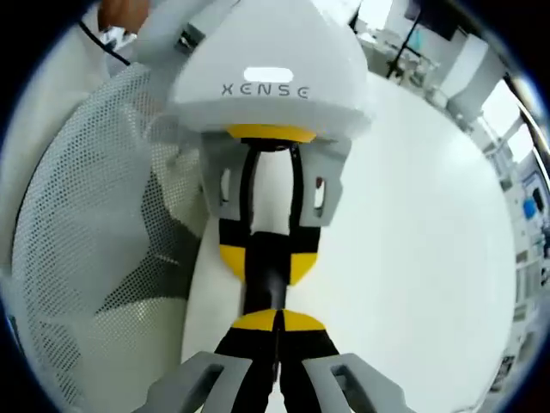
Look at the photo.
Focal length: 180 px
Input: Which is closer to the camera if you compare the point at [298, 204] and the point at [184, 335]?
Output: point at [298, 204]
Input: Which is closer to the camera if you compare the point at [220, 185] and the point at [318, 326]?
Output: point at [318, 326]
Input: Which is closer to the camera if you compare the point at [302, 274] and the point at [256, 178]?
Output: point at [302, 274]
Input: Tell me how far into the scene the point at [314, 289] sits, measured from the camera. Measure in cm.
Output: 18.7
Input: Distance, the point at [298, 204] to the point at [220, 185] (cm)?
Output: 5.7
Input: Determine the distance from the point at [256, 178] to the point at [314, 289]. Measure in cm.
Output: 14.8
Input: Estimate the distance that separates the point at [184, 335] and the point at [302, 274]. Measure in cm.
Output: 14.9
